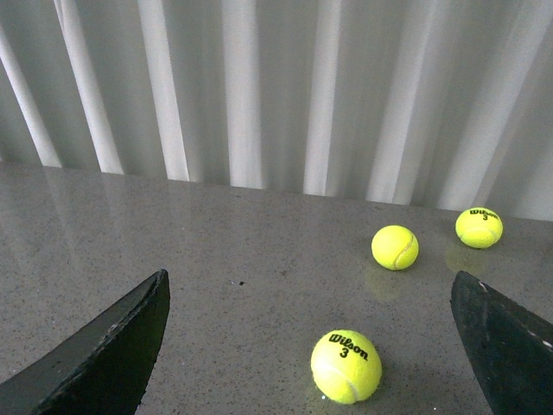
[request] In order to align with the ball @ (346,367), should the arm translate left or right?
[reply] right
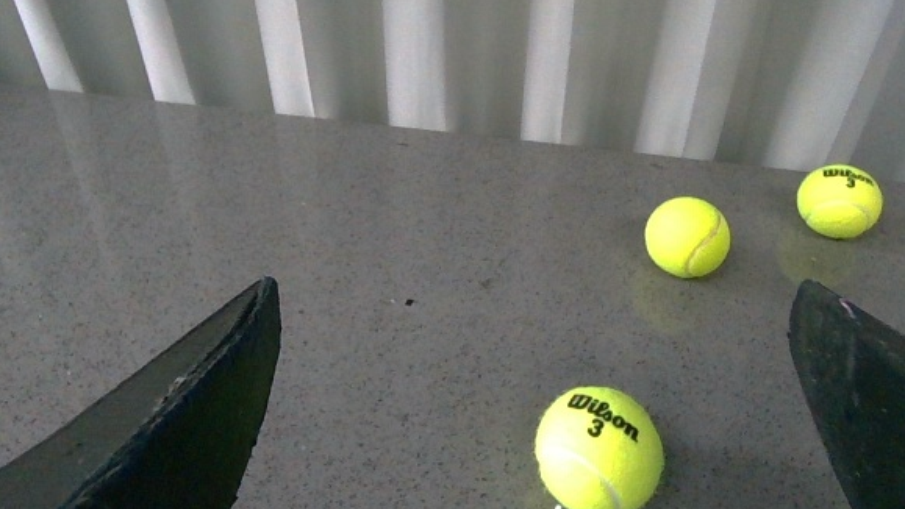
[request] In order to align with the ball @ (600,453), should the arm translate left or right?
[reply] right
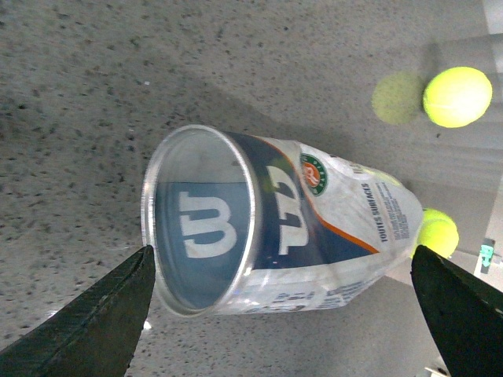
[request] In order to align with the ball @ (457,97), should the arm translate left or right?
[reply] right
